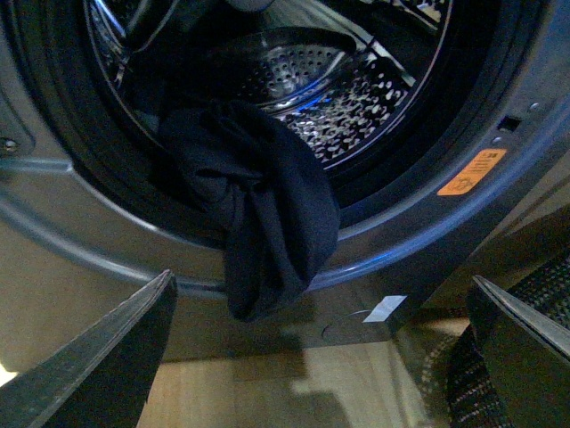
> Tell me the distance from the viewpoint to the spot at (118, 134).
296 millimeters
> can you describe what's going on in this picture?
a dark navy piece of cloth is hanging out over the lower rim of a front-loading washing machine. the machine's round opening fills most of the view, with a shiny metal drum inside and an orange sticker on the right of the rim. two gripper fingers reach in from the bottom corners, and a pale wood-look floor shows below.
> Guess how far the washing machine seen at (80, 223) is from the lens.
308 millimeters
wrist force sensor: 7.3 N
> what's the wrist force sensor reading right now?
7.3 N
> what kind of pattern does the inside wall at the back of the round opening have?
lots of small round holes
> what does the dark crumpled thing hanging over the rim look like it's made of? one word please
fabric
